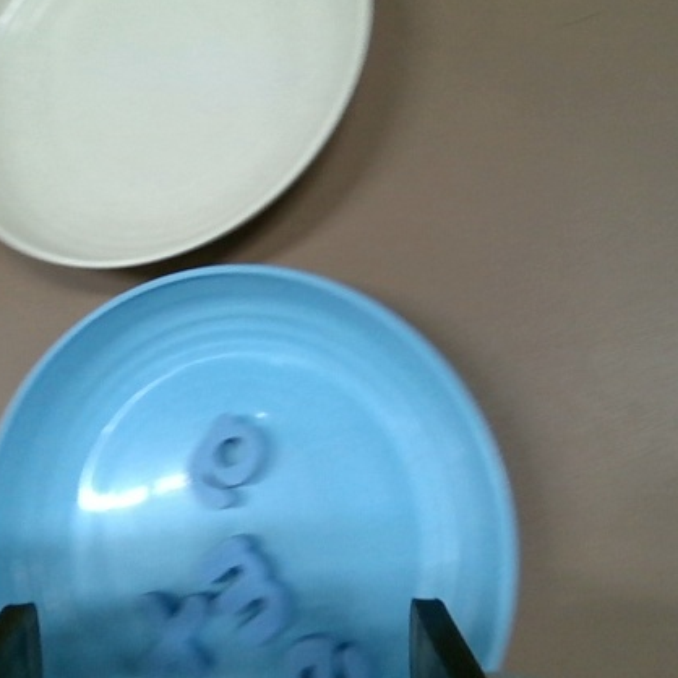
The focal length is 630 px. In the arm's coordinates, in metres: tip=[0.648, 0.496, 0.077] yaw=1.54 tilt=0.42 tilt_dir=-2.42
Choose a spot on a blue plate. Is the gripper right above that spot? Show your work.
Blue plate: at (240, 464)
Where the gripper would land: (290, 579)
Gap right in the image: about -0.017 m
Gap up in the image: about 0.041 m
Image right, in the arm's axes = (cos(yaw), sin(yaw)) = (cos(1.54), sin(1.54)) = (0.031, 1.000)
Image up, in the arm's axes = (-sin(yaw), cos(yaw)) = (-1.000, 0.031)
Move = gap right * image right + gap up * image up = -0.017 * (0.031, 1.000) + 0.041 * (-1.000, 0.031) = (-0.042, -0.016) m
Goal = tip + move = (0.648, 0.496) + (-0.042, -0.016) = (0.606, 0.480) m
Length of the move = sqrt((-0.042)^2 + (-0.016)^2) = 0.045 m
Lined up (within 0.02 m)? 0.045 >= 0.02, so no
